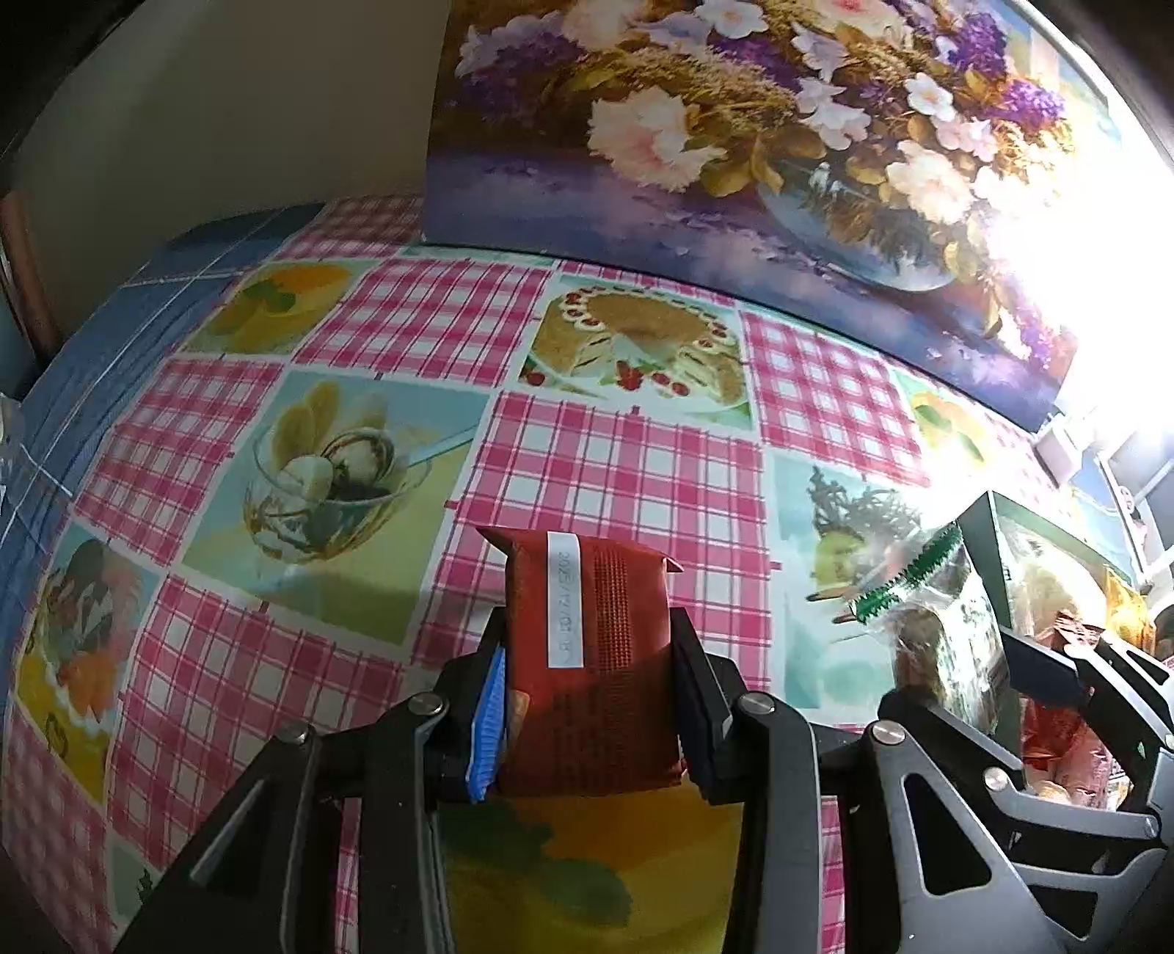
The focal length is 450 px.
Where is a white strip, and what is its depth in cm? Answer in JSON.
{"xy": [564, 564], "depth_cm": 11.3}
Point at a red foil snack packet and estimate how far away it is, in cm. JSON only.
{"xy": [588, 657], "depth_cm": 10.3}
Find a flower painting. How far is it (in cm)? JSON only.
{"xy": [837, 164], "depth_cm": 20.1}
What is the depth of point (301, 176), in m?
0.32
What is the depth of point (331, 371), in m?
0.20
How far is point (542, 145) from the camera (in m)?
0.23
